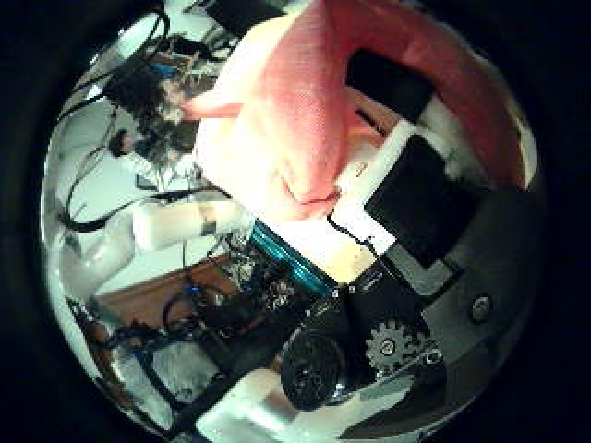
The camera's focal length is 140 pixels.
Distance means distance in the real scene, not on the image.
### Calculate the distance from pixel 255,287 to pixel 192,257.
About 154.3 centimetres.

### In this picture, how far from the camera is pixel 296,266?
About 37.7 centimetres.

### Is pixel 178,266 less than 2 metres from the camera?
Yes.

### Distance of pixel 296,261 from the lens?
About 37.5 centimetres.

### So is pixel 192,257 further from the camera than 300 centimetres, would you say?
No.

